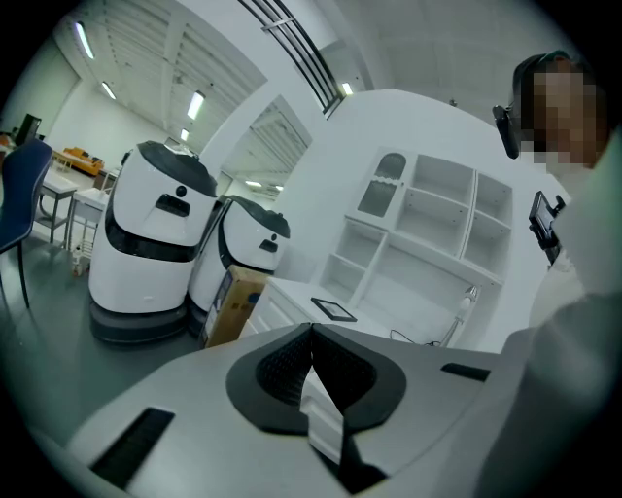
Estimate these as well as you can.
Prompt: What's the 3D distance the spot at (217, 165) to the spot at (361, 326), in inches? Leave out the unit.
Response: 67.2

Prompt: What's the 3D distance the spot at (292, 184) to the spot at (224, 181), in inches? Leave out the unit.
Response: 221.9

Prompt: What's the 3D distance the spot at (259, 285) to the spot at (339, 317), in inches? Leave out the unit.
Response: 17.0

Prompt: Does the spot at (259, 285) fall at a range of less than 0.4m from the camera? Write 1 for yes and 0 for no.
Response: 0

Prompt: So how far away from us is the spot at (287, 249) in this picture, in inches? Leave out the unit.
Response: 56.6

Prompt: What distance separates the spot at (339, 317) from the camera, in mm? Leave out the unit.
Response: 563

